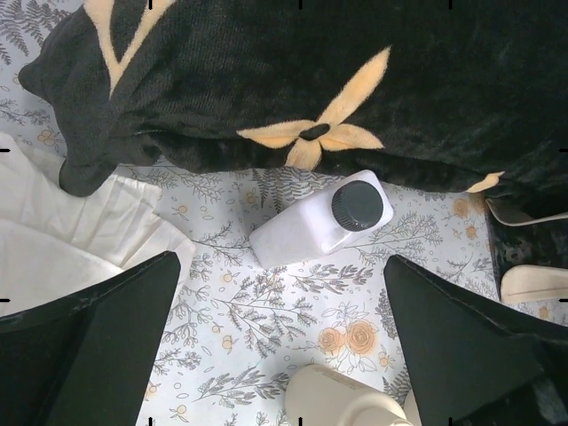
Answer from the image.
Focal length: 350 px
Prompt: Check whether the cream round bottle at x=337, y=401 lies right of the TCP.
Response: yes

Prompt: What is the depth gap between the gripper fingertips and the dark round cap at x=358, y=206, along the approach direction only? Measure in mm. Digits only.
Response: 78

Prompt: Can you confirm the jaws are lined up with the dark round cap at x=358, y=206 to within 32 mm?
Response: no

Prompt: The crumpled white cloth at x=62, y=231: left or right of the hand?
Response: left

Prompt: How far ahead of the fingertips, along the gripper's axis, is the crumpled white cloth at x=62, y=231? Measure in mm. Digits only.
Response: 96

